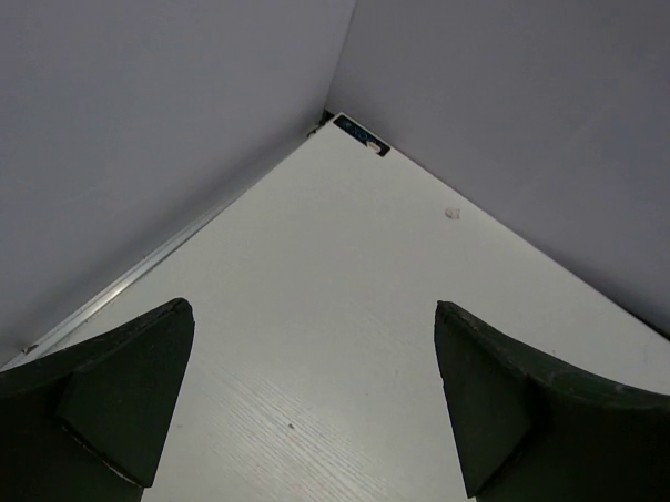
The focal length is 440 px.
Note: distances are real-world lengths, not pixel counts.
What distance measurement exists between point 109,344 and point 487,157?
705 millimetres

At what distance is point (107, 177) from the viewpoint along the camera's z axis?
44.3 centimetres

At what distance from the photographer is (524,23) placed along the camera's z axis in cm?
56.6

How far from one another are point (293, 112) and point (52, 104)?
1.396ft

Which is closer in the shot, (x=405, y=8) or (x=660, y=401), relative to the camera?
(x=660, y=401)

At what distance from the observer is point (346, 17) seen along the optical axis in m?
0.672

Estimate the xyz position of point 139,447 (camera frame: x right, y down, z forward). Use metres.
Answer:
(-0.049, 0.049, 0.106)

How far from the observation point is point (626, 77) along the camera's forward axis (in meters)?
0.544

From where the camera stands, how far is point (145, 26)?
37.0cm

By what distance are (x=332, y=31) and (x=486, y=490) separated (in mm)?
685

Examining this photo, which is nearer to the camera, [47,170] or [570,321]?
[47,170]

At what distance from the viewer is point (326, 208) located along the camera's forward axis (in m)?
0.671

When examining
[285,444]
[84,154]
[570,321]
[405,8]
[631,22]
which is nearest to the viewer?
[84,154]

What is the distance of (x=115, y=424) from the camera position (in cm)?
9.5

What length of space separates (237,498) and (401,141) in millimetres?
608

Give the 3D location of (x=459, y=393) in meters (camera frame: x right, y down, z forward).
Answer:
(0.034, 0.039, 0.118)

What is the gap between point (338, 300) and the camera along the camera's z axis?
0.591 meters

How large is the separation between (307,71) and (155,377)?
640mm

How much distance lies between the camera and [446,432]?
534 millimetres

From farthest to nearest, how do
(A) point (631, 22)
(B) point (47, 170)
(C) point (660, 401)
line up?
(A) point (631, 22), (B) point (47, 170), (C) point (660, 401)

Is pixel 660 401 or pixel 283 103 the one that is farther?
pixel 283 103

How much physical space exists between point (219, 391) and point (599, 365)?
560 millimetres

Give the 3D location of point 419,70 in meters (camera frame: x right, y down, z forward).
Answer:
(0.132, -0.280, 0.680)
